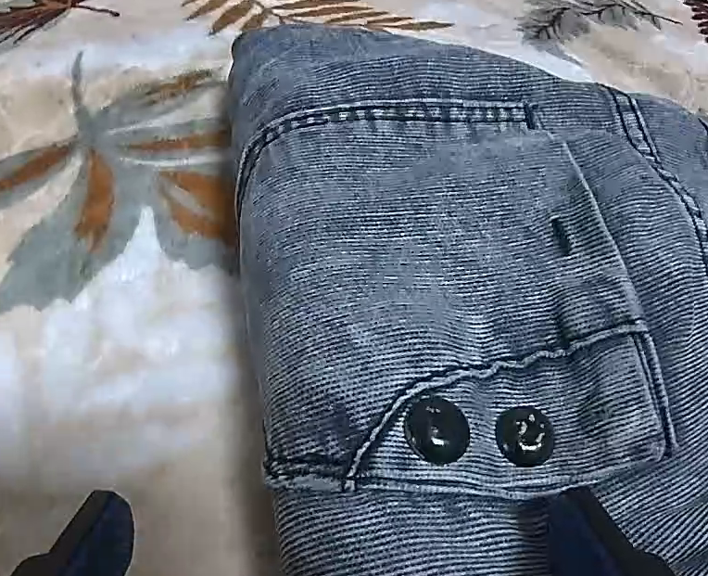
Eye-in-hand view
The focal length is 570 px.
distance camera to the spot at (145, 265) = 0.18 m
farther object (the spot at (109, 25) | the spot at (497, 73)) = the spot at (109, 25)
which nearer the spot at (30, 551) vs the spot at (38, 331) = the spot at (30, 551)
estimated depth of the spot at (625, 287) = 0.13 m
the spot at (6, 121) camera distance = 0.22 m
